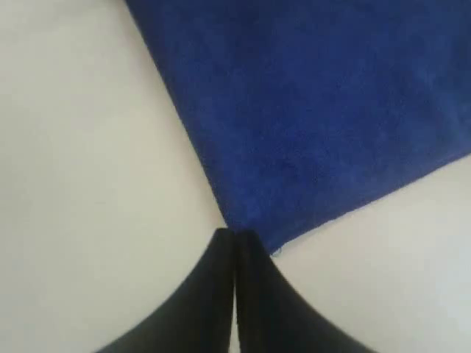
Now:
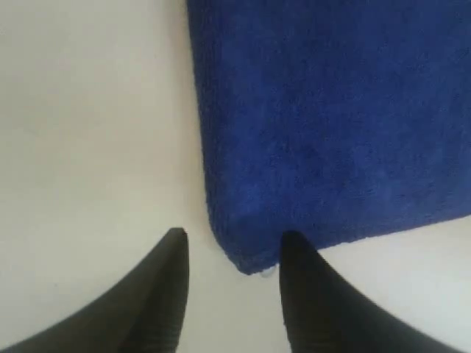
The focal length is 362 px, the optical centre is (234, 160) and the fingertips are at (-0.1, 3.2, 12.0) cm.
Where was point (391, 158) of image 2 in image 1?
[346, 151]
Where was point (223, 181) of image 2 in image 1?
[229, 200]
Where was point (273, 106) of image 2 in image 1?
[247, 143]
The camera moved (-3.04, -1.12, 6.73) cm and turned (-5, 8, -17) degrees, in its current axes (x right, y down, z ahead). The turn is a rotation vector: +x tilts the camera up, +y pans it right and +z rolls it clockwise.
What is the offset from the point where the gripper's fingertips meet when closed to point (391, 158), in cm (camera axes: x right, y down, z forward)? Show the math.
In image 1: (346, 151)
Lens distortion: small
Corrected for the turn = (346, 151) rotated by (5, -8, 17) degrees = (296, 145)
Parallax in x = 296 - 391 = -95 px
Pixels from centre = 296 - 234 = 62 px
Depth = (focal length × move right - pixels from centre × move ahead) / parallax = (362 × (-3.04) - 62 × 6.73) / (-95) = (-1100.48 - 417.26) / (-95) = -1517.74 / (-95) = 16.0 cm
Right of the camera = (x - centre x) × depth / focal length = (391 - 234) × 16.0 / 362 = 6.9 cm
Down from the camera = (y - centre y) × depth / focal length = (158 - 160) × 16.0 / 362 = -0.1 cm
From the fingertips = (right, down, depth) - fingertips = (6.9, -0.1, 16.0) - (-0.1, 3.2, 12.0) = (7.0, -3.3, 4.0) cm
Between the fingers? no
